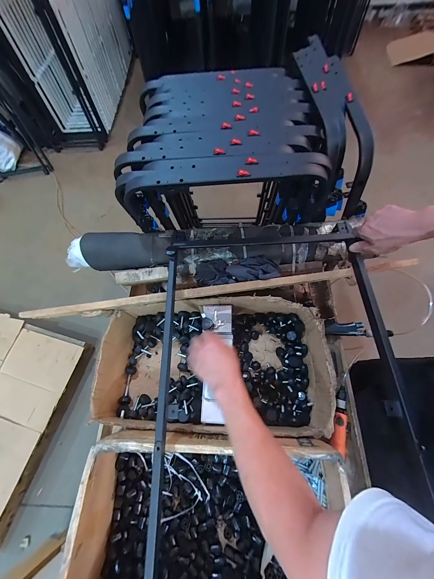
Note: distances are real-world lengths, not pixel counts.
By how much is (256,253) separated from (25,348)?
1.530 metres

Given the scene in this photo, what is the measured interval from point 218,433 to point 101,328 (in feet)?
4.179

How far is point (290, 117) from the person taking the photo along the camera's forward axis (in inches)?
22.36

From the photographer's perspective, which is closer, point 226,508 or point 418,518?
point 418,518

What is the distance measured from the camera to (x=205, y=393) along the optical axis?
0.580 meters

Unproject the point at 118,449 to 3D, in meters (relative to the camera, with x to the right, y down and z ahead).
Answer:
(-0.206, 0.333, 0.459)

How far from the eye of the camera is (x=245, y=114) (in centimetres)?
58.2

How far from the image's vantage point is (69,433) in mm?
1284

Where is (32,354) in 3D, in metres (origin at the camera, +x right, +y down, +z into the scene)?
(-1.107, 0.394, 1.328)

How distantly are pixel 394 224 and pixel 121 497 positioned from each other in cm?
87.8

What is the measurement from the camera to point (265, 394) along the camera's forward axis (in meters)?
0.631

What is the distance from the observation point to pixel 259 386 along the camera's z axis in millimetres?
639

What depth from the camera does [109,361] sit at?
615mm

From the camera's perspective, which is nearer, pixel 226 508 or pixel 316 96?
pixel 226 508

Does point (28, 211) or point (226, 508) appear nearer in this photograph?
point (226, 508)

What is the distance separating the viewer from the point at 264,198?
127.7 centimetres

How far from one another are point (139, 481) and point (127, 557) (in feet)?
0.450

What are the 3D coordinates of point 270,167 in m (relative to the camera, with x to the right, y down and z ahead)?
(0.114, -0.260, 0.472)

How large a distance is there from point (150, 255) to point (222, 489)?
639 millimetres

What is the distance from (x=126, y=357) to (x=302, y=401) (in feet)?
1.739

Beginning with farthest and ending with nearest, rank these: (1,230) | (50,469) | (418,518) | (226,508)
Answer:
(1,230)
(50,469)
(226,508)
(418,518)

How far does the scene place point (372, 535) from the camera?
202mm

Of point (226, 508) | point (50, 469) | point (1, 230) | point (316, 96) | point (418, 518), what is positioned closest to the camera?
point (418, 518)
